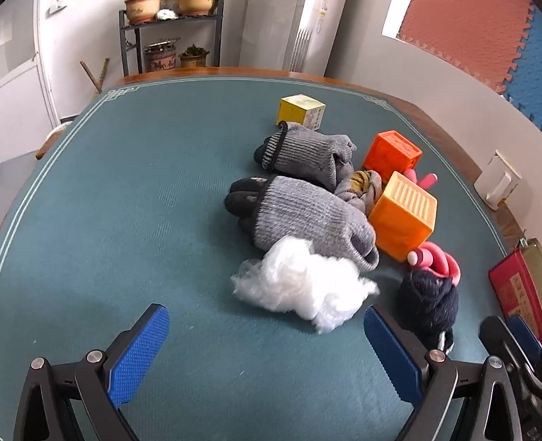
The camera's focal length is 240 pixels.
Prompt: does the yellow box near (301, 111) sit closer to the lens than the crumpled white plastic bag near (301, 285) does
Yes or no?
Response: No

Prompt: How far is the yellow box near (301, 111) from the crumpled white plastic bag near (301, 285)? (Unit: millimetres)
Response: 246 mm

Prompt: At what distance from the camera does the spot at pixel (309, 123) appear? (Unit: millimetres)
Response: 313 mm

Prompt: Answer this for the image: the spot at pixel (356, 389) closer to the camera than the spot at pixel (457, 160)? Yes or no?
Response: Yes

